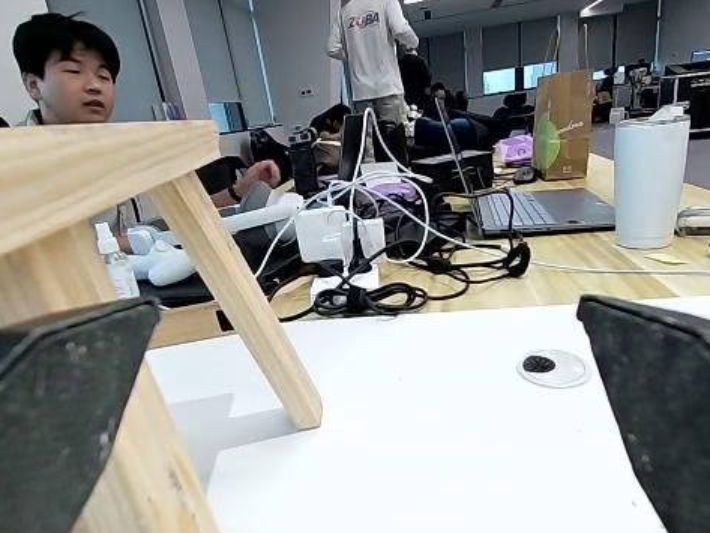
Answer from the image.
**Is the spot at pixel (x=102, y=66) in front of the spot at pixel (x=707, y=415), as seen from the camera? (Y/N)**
N.

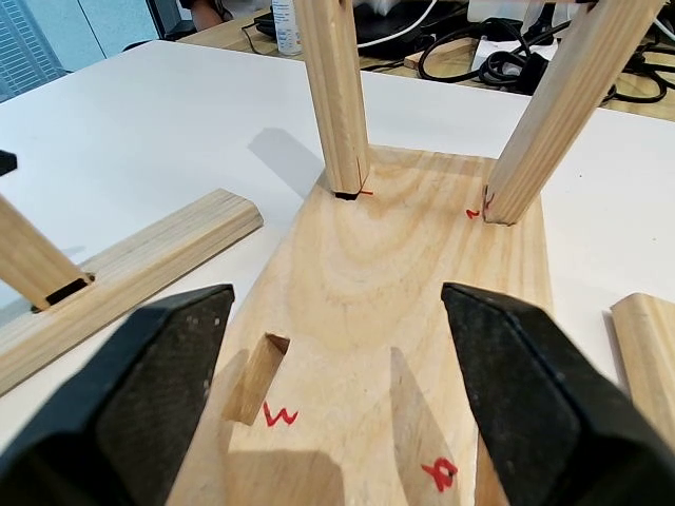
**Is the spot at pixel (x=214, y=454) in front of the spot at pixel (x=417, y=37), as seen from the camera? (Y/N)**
Y.

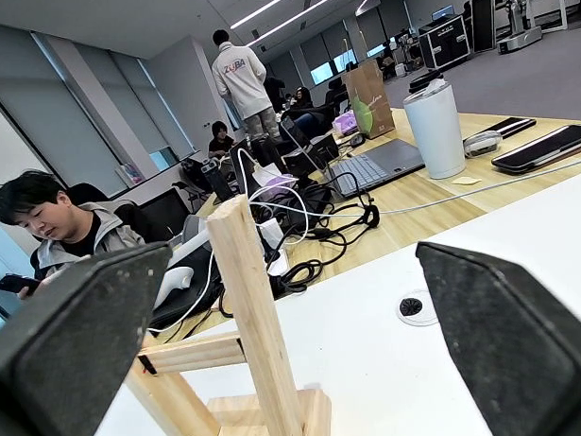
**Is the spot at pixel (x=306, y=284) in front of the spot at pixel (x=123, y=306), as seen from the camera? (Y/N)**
N.

